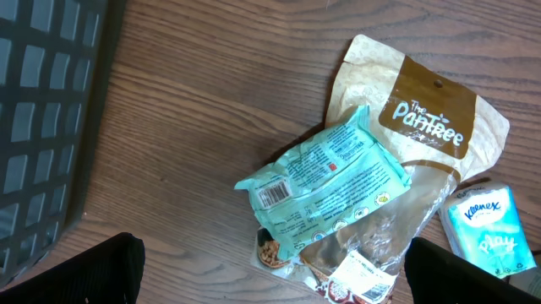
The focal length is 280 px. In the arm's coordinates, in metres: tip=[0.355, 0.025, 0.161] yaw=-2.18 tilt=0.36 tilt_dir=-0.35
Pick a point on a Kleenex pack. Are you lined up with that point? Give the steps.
Kleenex pack: pixel (478, 211)
Going straight down, the gripper lands at: (285, 176)
Gap right in the image ≈ 0.157 m
Gap up in the image ≈ -0.027 m
Image right, in the arm's axes = (cos(yaw), sin(yaw)) = (cos(-2.18), sin(-2.18)) = (-0.572, -0.820)
Image up, in the arm's axes = (-sin(yaw), cos(yaw)) = (0.820, -0.572)
Move = gap right · image right + gap up · image up = 0.157 · (-0.572, -0.820) + (-0.027) · (0.820, -0.572) = (-0.112, -0.113) m
Goal = tip + move = (0.355, 0.025) + (-0.112, -0.113) = (0.243, -0.088) m
Length of the move = √((-0.112)² + (-0.113)²) = 0.159 m
Lined up (within 0.02 m)? 0.159 ≥ 0.02, so no
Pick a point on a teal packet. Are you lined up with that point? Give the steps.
Teal packet: pixel (336, 176)
Going straight down, the gripper lands at: (285, 176)
Gap right in the image ≈ 0.040 m
Gap up in the image ≈ 0.002 m
Image right, in the arm's axes = (cos(yaw), sin(yaw)) = (cos(-2.18), sin(-2.18)) = (-0.572, -0.820)
Image up, in the arm's axes = (-sin(yaw), cos(yaw)) = (0.820, -0.572)
Move = gap right · image right + gap up · image up = 0.040 · (-0.572, -0.820) + 0.002 · (0.820, -0.572) = (-0.021, -0.034) m
Goal = tip + move = (0.355, 0.025) + (-0.021, -0.034) = (0.334, -0.009) m
Length of the move = √((-0.021)² + (-0.034)²) = 0.040 m
Lined up (within 0.02 m)? 0.040 ≥ 0.02, so no
